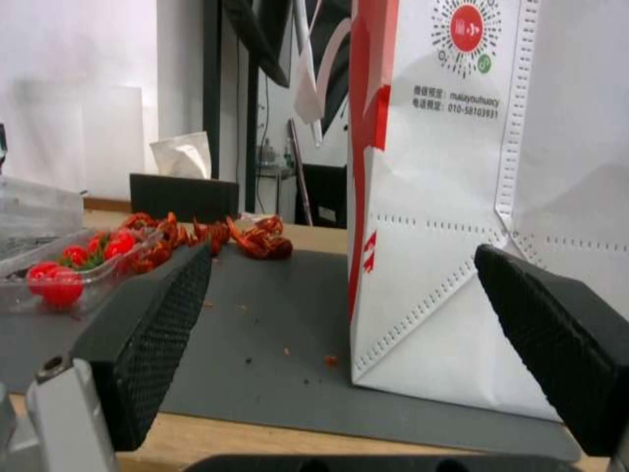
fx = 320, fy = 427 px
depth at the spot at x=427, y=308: 22.6 cm
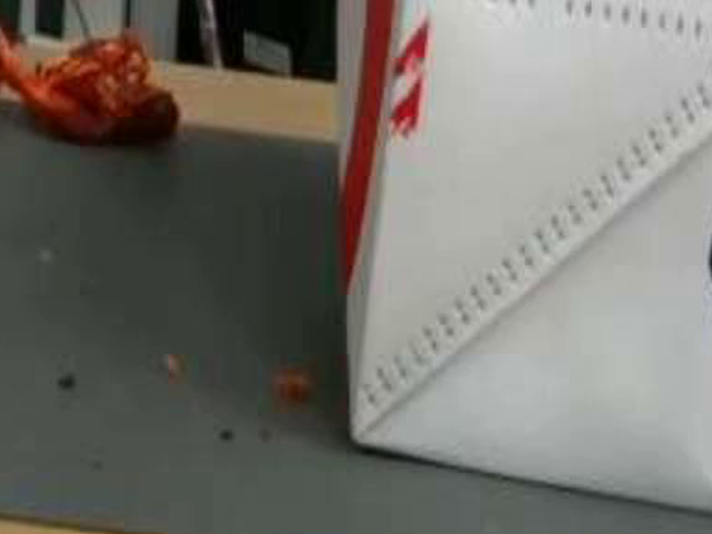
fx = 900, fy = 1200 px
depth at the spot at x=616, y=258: 24.6 cm
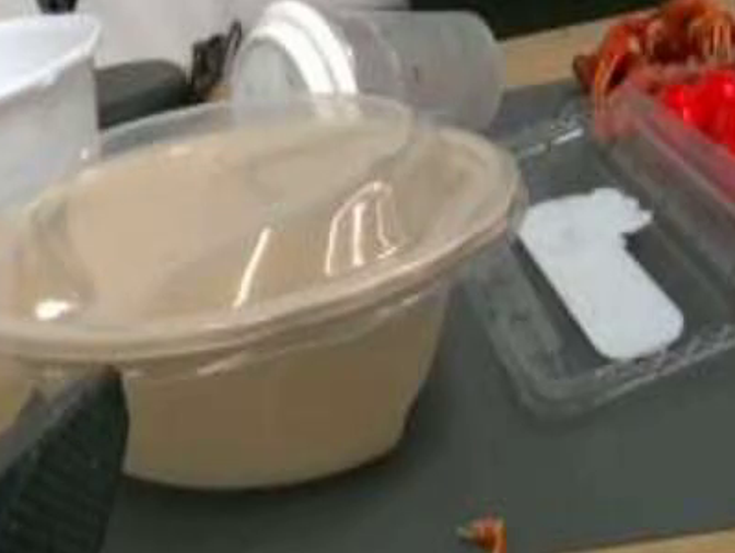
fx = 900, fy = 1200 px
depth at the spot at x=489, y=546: 25.6 cm
